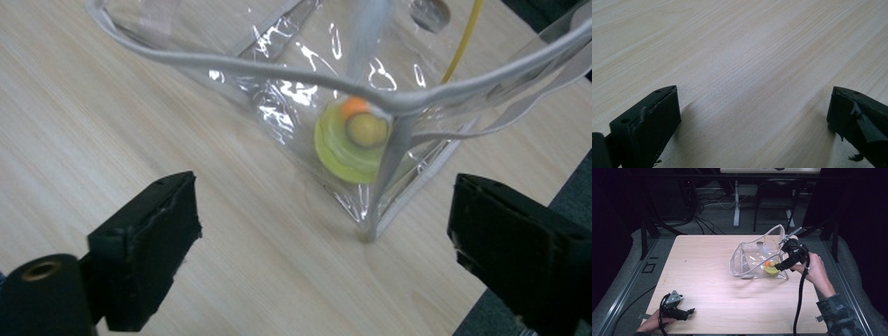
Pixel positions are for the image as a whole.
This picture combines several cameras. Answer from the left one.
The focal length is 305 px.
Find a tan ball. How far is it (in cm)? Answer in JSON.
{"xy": [366, 129], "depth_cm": 32.7}
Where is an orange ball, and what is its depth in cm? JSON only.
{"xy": [353, 107], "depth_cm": 33.1}
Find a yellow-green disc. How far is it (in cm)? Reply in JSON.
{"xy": [348, 149], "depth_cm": 32.5}
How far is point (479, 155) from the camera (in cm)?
34.1
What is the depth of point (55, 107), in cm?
30.5
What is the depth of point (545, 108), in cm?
36.0
